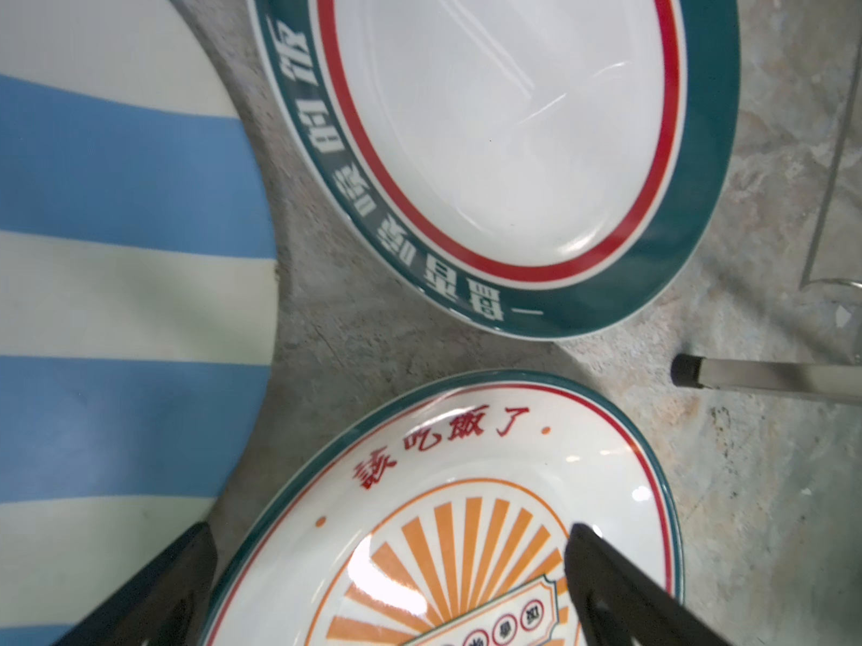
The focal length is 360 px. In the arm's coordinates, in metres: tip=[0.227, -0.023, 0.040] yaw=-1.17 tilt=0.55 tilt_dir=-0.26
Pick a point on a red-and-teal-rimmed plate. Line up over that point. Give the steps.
Red-and-teal-rimmed plate: at (406, 543)
Spot straight below the gripper: (360, 496)
Error right in the picture ≈ 0.018 m
Error up in the picture ≈ -0.021 m
Picture right, in the arm's axes = (cos(yaw), sin(yaw)) = (cos(-1.17), sin(-1.17)) = (0.390, -0.921)
Picture up, in the arm's axes = (-sin(yaw), cos(yaw)) = (0.921, 0.390)
Move = error right × picture right + error up × picture up = 0.018 × (0.390, -0.921) + (-0.021) × (0.921, 0.390) = (-0.012, -0.025) m
Target = tip + move = (0.227, -0.023) + (-0.012, -0.025) = (0.215, -0.048) m
Length of the move = √((-0.012)² + (-0.025)²) = 0.028 m
Lined up before moving (within 0.02 m)? 0.028 ≥ 0.02, so no
